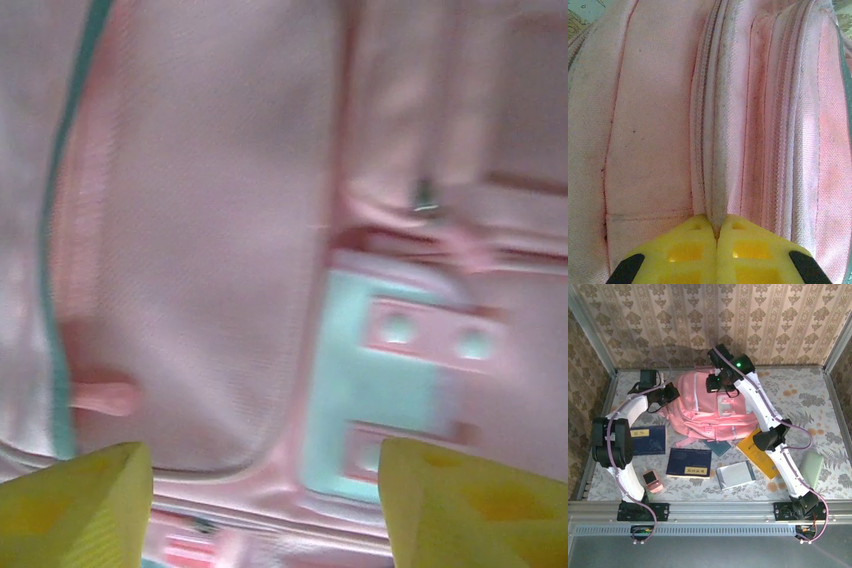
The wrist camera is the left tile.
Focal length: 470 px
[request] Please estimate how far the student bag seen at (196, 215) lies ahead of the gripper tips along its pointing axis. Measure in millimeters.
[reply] 124 millimeters along the approach axis.
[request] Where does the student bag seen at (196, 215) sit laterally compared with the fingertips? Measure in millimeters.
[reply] Roughly 27 millimeters to the left.
